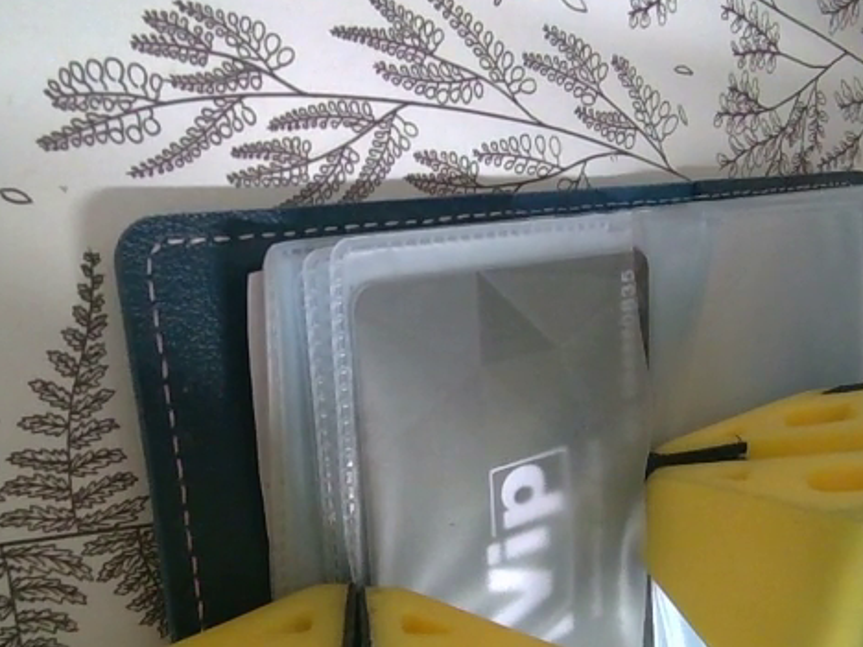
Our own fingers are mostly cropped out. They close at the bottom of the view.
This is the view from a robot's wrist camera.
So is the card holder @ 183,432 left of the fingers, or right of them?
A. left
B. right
A
